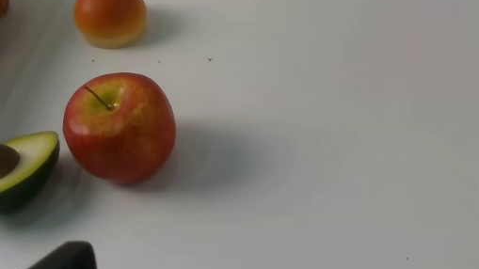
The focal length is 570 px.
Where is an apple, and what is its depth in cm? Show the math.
Pixel: (120, 129)
Edge pixels: (95, 78), (145, 179)
Size in pixels = √((145 - 95)² + (179 - 78)²) = 113 px
Real size ≈ 8.3 cm
Depth = focal length × real size / size in pixels = 570 × 8.3 / 113 = 41.9 cm
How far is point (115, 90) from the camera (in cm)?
41.7
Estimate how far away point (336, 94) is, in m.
0.496
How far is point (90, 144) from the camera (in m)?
0.399
